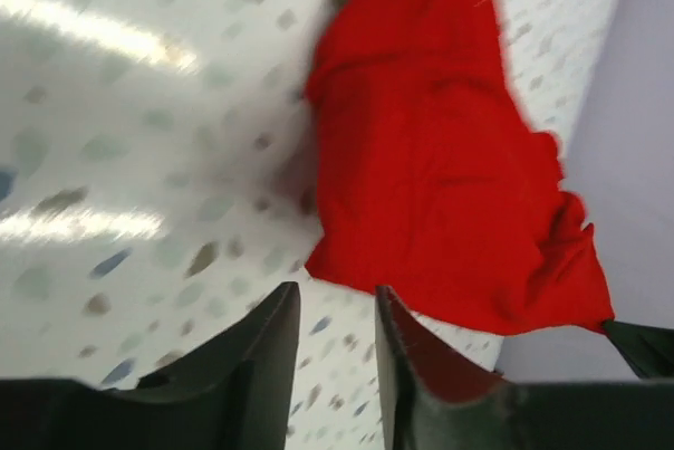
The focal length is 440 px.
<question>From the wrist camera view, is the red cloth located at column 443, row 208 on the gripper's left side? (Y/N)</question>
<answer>N</answer>
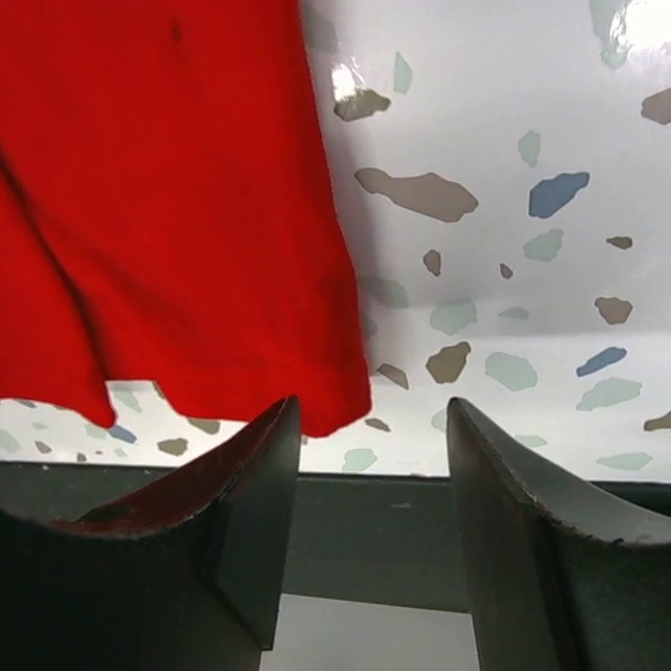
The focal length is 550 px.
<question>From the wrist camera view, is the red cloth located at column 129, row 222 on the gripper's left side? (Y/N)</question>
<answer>Y</answer>
